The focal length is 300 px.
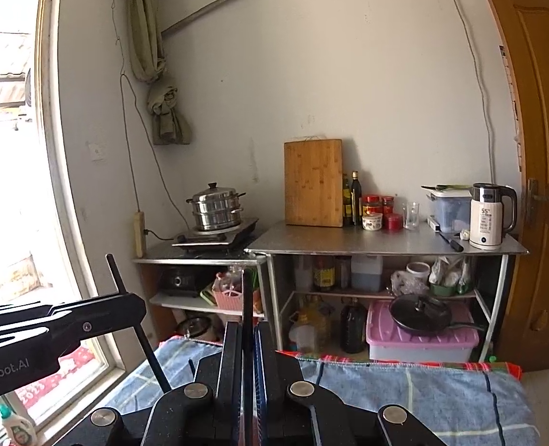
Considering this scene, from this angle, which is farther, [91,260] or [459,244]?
[91,260]

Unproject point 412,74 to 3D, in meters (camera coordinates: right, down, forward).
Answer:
(0.711, -0.764, 1.261)

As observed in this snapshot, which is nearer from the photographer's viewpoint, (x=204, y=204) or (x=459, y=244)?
(x=459, y=244)

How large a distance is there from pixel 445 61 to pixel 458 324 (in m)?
1.248

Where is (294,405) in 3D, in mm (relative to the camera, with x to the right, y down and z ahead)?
(6, 49, 70)

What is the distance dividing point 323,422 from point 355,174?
1.464 metres

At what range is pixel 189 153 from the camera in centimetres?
173.2

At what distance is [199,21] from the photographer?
1501 millimetres

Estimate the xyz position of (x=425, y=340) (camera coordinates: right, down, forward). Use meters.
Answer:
(0.652, 0.468, 1.068)

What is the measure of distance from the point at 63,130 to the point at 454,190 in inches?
68.52

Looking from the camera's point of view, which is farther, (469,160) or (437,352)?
(469,160)

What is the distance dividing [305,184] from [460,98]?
0.963 m

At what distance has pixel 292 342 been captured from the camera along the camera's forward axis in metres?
1.442

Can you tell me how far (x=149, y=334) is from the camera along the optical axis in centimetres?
150.4

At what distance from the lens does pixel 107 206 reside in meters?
1.286

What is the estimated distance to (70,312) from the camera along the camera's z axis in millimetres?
112

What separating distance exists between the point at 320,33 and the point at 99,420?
1713 mm

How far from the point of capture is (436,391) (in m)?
0.395

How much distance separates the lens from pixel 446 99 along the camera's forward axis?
123.1 cm

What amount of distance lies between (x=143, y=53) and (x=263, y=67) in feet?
2.201

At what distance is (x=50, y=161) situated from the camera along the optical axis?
104.9 centimetres
